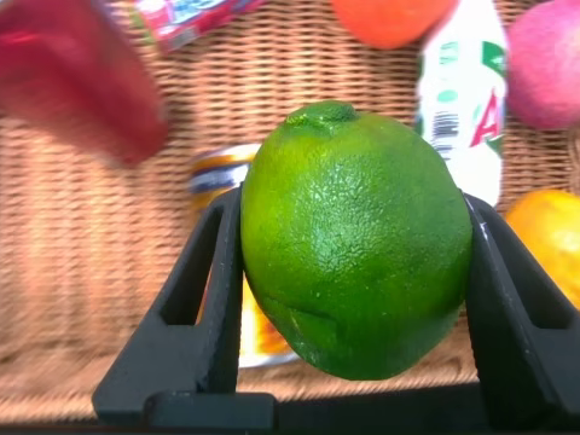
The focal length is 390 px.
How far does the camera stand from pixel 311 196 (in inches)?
3.62

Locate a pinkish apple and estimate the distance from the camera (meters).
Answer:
[562,63], 0.202 meters

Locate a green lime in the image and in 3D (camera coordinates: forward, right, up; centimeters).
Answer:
[355,236], at (8.8, 1.5, -0.4)

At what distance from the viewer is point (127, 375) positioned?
76 mm

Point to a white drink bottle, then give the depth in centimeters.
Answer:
(459, 90), 20.4 centimeters

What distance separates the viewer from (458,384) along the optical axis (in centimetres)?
24.1

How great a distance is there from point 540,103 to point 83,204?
0.27 m

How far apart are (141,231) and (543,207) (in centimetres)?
22.3

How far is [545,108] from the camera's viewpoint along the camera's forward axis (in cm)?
21.8

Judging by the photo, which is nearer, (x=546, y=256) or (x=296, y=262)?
(x=296, y=262)

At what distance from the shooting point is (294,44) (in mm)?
248

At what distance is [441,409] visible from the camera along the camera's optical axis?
237mm

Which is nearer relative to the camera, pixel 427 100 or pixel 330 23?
pixel 427 100

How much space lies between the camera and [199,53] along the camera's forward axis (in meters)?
0.24

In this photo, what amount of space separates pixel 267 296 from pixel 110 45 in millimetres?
99

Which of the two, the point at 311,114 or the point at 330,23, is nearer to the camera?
the point at 311,114

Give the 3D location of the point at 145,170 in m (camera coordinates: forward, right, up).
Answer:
(0.232, -0.082, 0.027)

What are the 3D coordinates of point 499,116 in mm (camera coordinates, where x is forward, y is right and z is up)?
(202, 113, 54)

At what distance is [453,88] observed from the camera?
20.5 cm

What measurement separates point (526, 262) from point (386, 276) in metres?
0.04
